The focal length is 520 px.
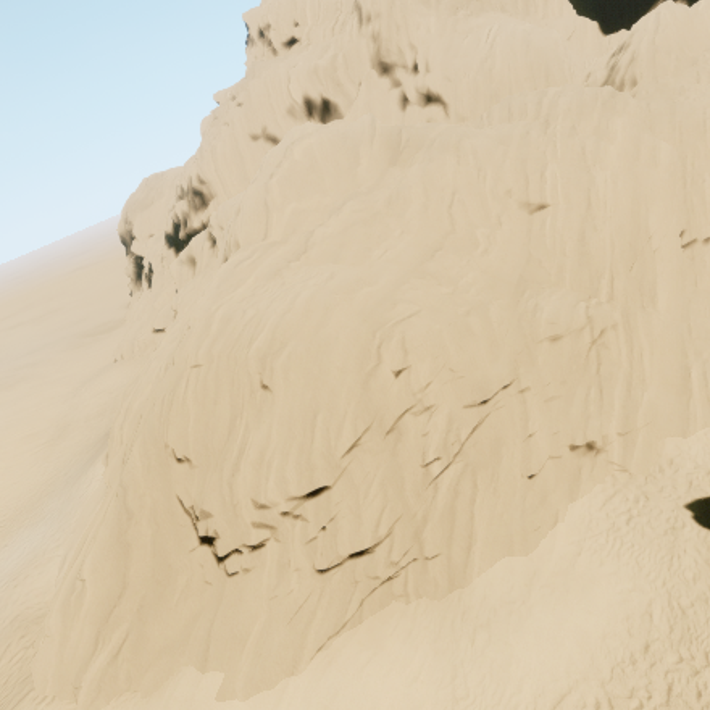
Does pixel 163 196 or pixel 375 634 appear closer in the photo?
pixel 375 634

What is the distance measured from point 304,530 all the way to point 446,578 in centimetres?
534

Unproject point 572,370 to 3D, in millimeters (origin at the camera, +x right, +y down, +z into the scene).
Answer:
(8952, 594, 20841)

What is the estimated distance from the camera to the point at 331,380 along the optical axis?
16.2m

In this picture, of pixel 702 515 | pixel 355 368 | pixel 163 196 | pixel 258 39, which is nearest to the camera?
pixel 355 368

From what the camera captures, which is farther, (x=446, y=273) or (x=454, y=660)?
(x=446, y=273)

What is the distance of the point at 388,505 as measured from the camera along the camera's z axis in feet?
56.2

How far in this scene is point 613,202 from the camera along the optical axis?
22975mm

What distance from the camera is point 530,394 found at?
2018 cm

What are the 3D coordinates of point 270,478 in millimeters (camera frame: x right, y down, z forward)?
(-2525, 3696, 16008)

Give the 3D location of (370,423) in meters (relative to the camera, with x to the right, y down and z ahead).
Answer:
(0.52, 2.13, 16.46)

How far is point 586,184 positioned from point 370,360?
14687 mm

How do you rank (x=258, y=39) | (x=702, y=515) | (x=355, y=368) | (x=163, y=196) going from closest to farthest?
(x=355, y=368) → (x=702, y=515) → (x=258, y=39) → (x=163, y=196)

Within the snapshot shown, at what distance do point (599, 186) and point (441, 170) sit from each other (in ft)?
24.3

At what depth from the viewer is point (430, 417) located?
60.3 ft

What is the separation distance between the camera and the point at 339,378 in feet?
53.3

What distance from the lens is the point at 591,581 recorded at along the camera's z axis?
17.1 m

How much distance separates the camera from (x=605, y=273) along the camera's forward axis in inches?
882

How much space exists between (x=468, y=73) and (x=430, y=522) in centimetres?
2946

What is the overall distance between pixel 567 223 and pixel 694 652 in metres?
17.0

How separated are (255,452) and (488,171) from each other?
17.5m

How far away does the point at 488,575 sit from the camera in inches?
705

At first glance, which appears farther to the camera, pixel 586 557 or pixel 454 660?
pixel 586 557
